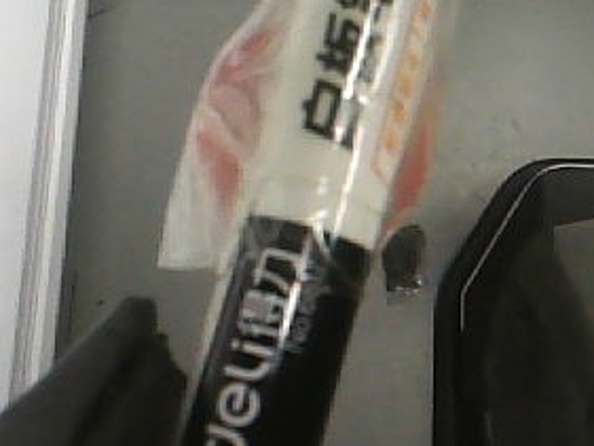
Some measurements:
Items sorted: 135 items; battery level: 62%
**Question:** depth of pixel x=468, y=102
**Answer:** About 1.114 metres from the camera.

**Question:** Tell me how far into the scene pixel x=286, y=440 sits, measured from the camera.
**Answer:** Somewhere near 0.105 metres.

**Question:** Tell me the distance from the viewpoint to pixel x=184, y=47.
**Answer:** It's roughly 1.137 metres from the lens.

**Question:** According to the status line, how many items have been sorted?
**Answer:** A total of 135 items have been sorted.

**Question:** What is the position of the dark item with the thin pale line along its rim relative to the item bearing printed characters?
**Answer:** The dark item with the pale line is to the right of the item bearing printed characters.

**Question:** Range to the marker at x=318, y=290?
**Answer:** It's about 0.107 metres away.

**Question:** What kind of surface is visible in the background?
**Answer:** A plain grey surface.

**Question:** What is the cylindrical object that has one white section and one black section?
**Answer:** It is a Deli whiteboard marker.

